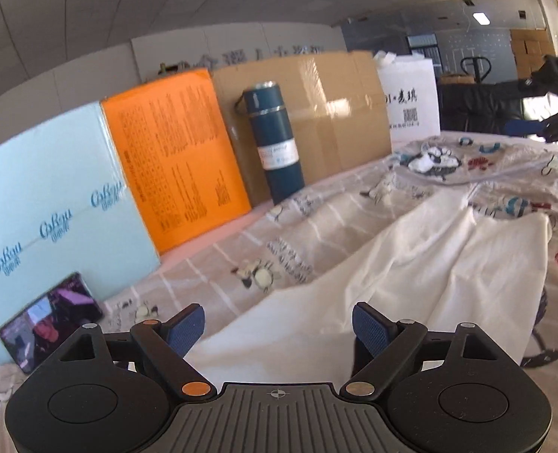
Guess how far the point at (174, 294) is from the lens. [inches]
about 11.8 inches

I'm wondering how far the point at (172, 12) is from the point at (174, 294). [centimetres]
about 395.7 centimetres

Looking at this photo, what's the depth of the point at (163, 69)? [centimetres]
about 306.4 centimetres

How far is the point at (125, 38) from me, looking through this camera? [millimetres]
about 2812 millimetres

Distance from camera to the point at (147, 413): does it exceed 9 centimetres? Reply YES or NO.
NO

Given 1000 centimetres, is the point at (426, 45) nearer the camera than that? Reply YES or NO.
YES

